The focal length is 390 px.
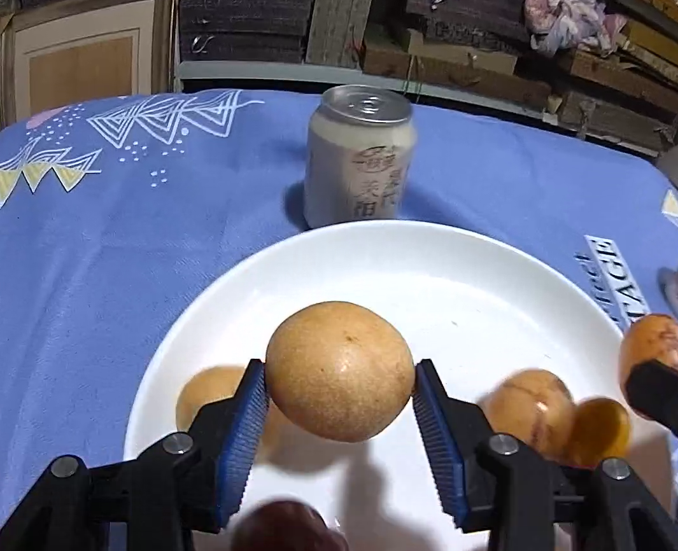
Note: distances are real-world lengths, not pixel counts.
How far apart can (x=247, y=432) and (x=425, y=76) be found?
1.179 meters

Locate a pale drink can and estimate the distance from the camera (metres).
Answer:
(360, 157), 0.204 metres

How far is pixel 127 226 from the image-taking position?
242mm

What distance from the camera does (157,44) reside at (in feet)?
2.787

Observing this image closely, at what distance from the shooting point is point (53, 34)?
29.67 inches

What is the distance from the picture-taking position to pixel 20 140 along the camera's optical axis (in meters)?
0.293

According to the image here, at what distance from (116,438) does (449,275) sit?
198 mm

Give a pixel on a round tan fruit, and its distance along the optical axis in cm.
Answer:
(339,370), 10.0 cm

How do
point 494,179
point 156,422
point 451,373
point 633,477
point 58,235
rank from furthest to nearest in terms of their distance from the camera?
point 494,179, point 58,235, point 451,373, point 156,422, point 633,477

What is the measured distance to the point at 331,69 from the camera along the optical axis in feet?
3.464

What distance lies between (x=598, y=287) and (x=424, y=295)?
0.518ft

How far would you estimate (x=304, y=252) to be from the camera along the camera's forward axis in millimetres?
202

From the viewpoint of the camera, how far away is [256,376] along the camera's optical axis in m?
0.107

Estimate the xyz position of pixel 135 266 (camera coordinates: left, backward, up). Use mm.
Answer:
(126, -220, 6)

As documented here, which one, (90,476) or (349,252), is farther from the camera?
(349,252)

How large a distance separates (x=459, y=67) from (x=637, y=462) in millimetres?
1153

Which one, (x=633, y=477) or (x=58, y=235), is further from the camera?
(x=58, y=235)

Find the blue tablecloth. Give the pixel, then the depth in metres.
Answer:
(58,268), 0.208 metres

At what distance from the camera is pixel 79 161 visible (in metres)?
0.283

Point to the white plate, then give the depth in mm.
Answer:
(440, 262), 221 mm

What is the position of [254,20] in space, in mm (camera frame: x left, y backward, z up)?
(245, -939, 738)
